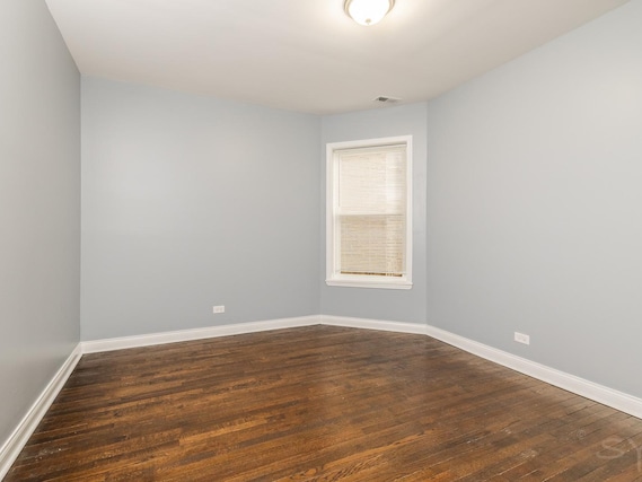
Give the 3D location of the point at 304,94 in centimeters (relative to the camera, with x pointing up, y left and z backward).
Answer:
(165, 20, -381)

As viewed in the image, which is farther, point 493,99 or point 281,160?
point 281,160

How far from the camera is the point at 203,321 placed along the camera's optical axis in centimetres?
385

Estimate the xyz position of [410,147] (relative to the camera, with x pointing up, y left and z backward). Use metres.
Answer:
(1.13, -1.07, -4.18)

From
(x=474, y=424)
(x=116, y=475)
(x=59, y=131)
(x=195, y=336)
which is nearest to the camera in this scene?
(x=116, y=475)

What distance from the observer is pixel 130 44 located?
8.99 ft

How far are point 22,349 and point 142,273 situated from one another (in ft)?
5.67

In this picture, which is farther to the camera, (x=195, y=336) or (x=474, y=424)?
(x=195, y=336)

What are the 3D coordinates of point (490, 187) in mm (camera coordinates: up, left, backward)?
(514, -1636, -3381)

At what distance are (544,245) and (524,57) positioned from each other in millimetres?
1644

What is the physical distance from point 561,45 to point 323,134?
2.57 metres

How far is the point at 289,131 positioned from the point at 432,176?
1.86 metres

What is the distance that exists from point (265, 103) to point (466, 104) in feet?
7.36

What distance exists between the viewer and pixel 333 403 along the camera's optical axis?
2.41 metres

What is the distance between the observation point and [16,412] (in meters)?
1.78

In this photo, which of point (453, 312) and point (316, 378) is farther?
point (453, 312)

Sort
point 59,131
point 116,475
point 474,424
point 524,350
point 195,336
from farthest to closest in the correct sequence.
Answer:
point 195,336 > point 524,350 > point 59,131 > point 474,424 > point 116,475

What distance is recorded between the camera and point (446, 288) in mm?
3892

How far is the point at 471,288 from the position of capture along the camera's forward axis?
11.8ft

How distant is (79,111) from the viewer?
322cm

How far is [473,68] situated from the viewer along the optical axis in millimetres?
3296

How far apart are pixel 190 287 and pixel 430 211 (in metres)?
2.92

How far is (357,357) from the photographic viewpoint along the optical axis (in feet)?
11.0
